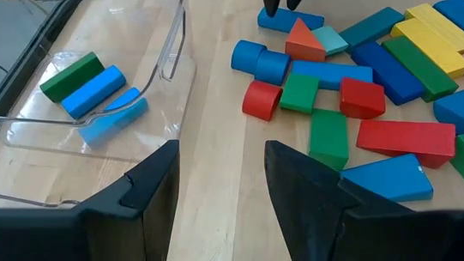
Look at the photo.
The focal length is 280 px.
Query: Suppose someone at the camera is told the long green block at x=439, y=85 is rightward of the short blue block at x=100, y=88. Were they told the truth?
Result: yes
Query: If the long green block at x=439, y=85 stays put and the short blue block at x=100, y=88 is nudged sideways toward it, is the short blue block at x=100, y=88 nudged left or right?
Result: right
